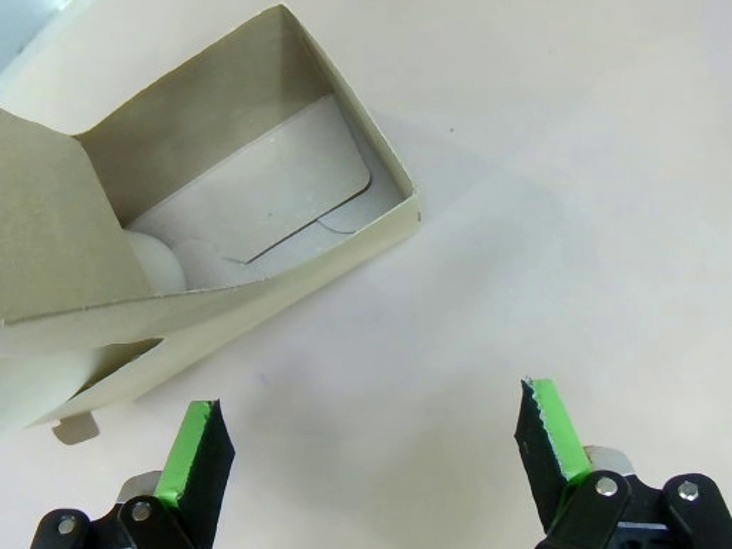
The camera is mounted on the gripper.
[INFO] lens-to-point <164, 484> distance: 10.0 centimeters.
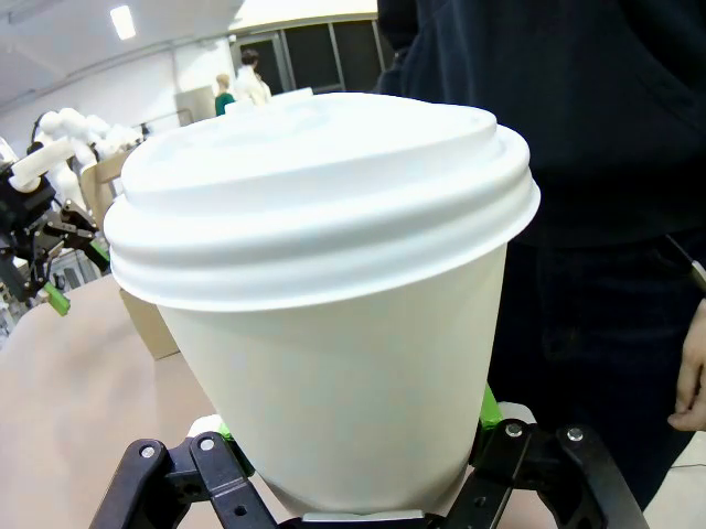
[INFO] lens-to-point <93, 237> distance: 42.7 centimeters.
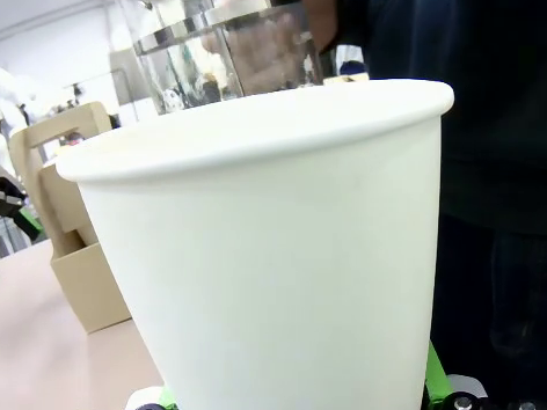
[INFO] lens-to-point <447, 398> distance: 9.1 centimeters.
